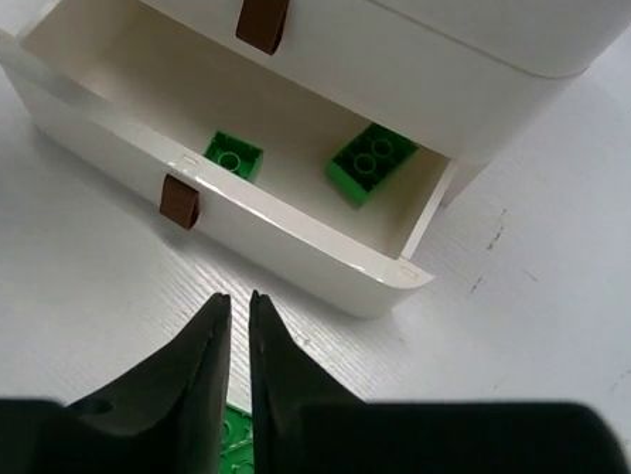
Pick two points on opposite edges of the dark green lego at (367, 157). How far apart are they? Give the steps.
True span ~ 3.2 cm
Endpoints: (352, 142), (388, 178)
Apparent span = sqrt((388 - 352)**2 + (178 - 142)**2) = 51 px
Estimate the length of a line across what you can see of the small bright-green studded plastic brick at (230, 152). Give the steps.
True span ~ 3.2 cm
Endpoints: (211, 143), (257, 166)
Apparent span = sqrt((257 - 211)**2 + (166 - 143)**2) = 51 px
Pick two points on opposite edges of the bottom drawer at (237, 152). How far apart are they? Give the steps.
True span ~ 24.1 cm
Endpoints: (12, 35), (416, 245)
Apparent span = sqrt((416 - 12)**2 + (245 - 35)**2) = 455 px
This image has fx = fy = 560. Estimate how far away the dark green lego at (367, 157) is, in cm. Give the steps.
Depth = focal length * true span / apparent span = 560 * 3.2 / 51 = 35.1 cm
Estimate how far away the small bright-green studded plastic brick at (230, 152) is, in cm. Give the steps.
Depth = focal length * true span / apparent span = 560 * 3.2 / 51 = 35.1 cm
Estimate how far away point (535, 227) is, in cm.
36.6
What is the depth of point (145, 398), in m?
0.079
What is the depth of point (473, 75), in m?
0.235
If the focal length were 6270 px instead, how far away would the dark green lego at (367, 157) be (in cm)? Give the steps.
Depth = focal length * true span / apparent span = 6270 * 3.2 / 51 = 393.4 cm
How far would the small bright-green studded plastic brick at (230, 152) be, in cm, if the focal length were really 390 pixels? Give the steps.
Depth = focal length * true span / apparent span = 390 * 3.2 / 51 = 24.5 cm
